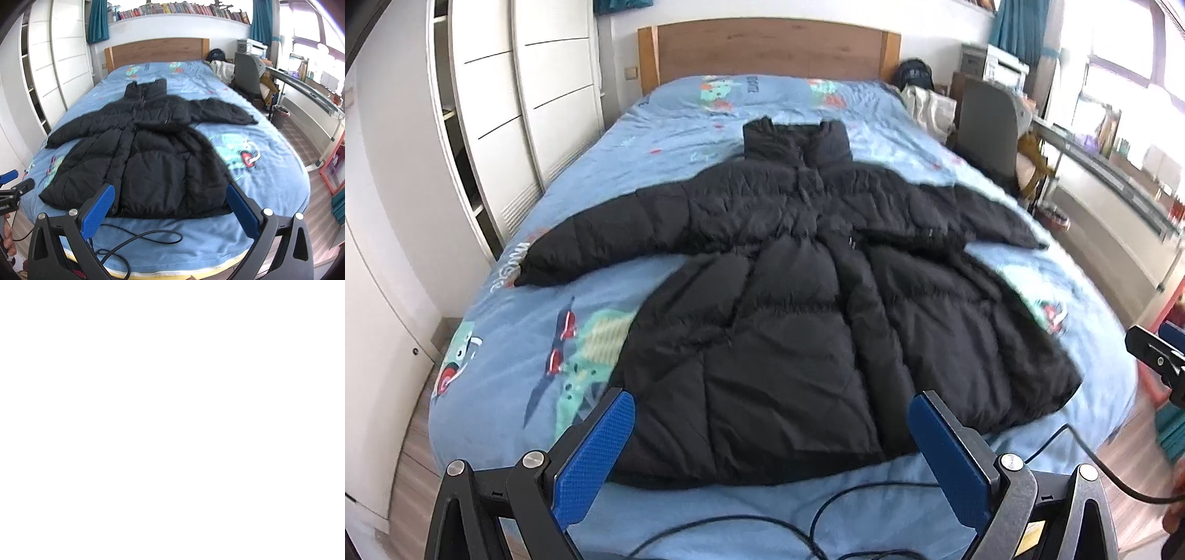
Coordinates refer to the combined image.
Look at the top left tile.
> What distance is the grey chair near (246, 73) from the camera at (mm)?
1119 mm.
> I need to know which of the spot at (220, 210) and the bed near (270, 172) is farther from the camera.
I'd go with the bed near (270, 172).
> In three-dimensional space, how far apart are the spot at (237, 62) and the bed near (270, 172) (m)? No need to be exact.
1.39 m
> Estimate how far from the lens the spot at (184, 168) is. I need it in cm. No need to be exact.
About 33 cm from the camera.
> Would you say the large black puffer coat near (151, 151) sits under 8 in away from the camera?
no
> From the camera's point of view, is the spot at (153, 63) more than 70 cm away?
yes
